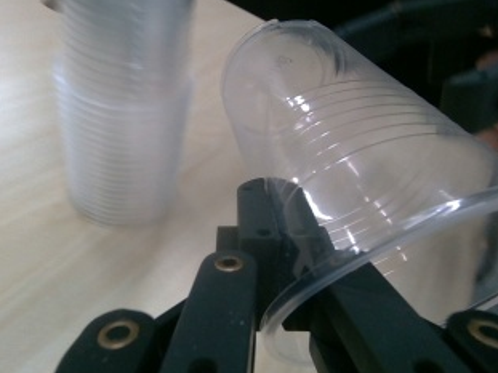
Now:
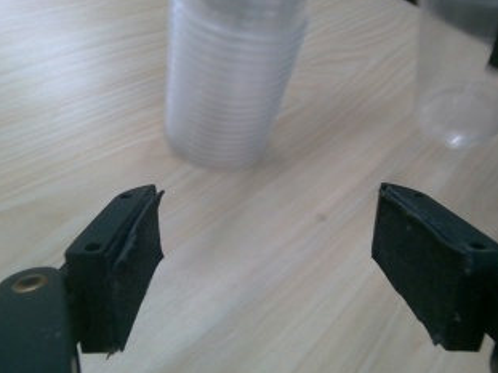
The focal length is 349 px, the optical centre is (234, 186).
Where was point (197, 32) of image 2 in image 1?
[83, 107]
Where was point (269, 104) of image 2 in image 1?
[167, 163]
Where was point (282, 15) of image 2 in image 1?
[164, 88]
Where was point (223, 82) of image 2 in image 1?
[115, 149]
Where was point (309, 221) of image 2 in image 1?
hidden
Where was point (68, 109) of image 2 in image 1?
out of view
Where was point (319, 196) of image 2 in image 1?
hidden
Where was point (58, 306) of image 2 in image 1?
on the gripper
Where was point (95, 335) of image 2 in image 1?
on the gripper
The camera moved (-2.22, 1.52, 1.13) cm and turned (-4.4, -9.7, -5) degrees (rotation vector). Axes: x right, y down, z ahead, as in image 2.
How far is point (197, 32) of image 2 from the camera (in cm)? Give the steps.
Same point in image 1: (83, 107)
Lens distortion: small
Without the rotation = (83, 107) rotated by (4.4, 9.7, 5) degrees = (155, 73)
Disparity in x = 155 − 197 = -42 px
Pixels from centre = 155 − 234 = -79 px
Depth = (focal length × move right − pixels from centre × move ahead) ÷ disparity = (349 × (-2.22) − (-79) × 1.13) ÷ (-42) = (-774.78 − (-89.27)) ÷ (-42) = -685.51 ÷ (-42) = 16.3 cm
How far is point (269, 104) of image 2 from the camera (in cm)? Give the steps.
Same point in image 1: (167, 163)
Lens distortion: small
Without the rotation = (167, 163) rotated by (4.4, 9.7, 5) degrees = (230, 133)
Disparity in x = 230 − 269 = -39 px
Pixels from centre = 230 − 234 = -4 px
Depth = (focal length × move right − pixels from centre × move ahead) ÷ disparity = (349 × (-2.22) − (-4) × 1.13) ÷ (-39) = (-774.78 − (-4.52)) ÷ (-39) = -770.26 ÷ (-39) = 19.8 cm
